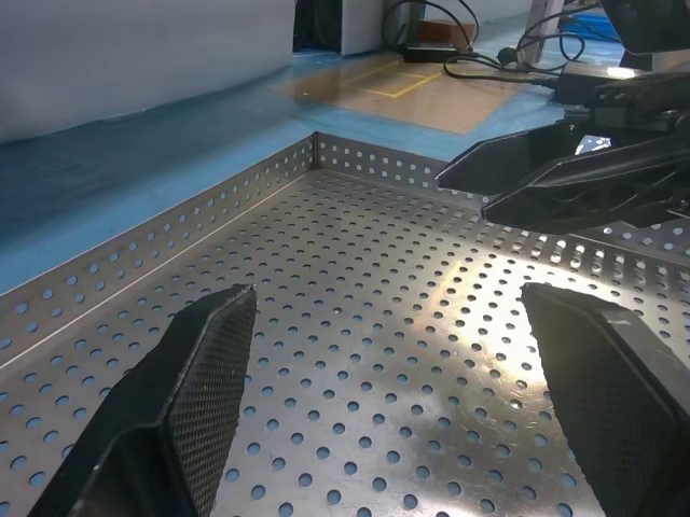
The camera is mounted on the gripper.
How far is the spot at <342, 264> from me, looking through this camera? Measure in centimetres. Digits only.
31.9
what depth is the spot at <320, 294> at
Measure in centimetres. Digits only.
29.1
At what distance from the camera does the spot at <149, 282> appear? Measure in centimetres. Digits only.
29.6
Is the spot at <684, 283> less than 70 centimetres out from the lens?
Yes.
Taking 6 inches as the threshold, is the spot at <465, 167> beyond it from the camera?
Yes.
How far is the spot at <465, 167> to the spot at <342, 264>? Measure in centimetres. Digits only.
12.9
